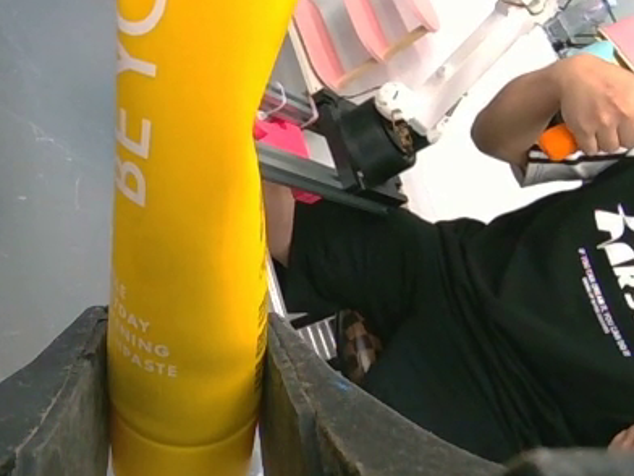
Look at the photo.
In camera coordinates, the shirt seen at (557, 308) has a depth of thirty-four inches.
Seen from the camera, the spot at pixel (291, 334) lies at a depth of five inches.
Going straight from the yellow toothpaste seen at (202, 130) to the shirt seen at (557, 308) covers thirty-three inches.
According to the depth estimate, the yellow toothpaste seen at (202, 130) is three inches from the camera.
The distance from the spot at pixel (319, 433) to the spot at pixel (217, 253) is one inch.
